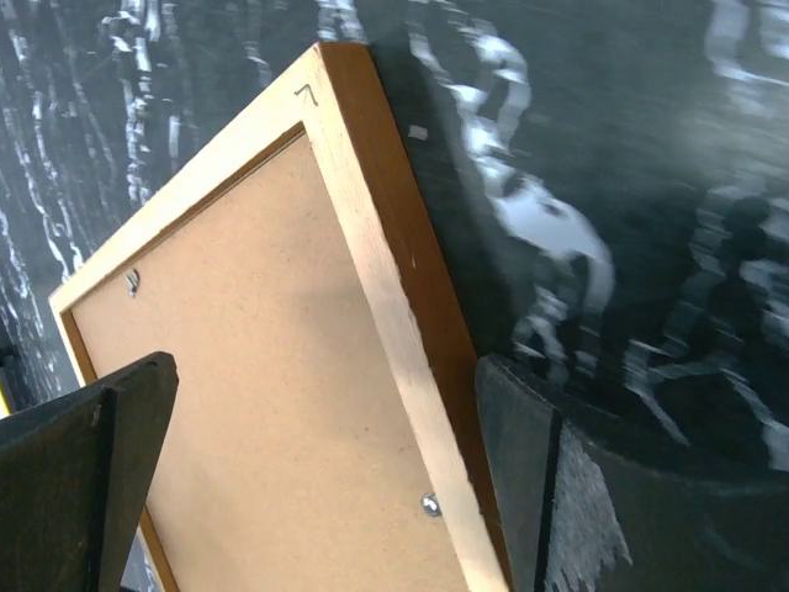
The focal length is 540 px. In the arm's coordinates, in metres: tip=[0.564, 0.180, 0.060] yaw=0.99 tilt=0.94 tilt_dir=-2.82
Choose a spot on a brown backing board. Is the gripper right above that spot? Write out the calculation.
Brown backing board: at (266, 486)
Where the gripper would land: (398, 333)
Offset right in the image ~ -0.077 m
Offset up in the image ~ -0.102 m
Image right, in the arm's axes = (cos(yaw), sin(yaw)) = (cos(0.99), sin(0.99)) = (0.549, 0.836)
Image up, in the arm's axes = (-sin(yaw), cos(yaw)) = (-0.836, 0.549)
Move = offset right * image right + offset up * image up = -0.077 * (0.549, 0.836) + (-0.102) * (-0.836, 0.549) = (0.043, -0.120) m
Target = tip + move = (0.564, 0.180) + (0.043, -0.120) = (0.607, 0.060) m
Length of the move = sqrt(0.043**2 + (-0.120)**2) = 0.127 m
Lined up (within 0.02 m)? 0.127 >= 0.02, so no
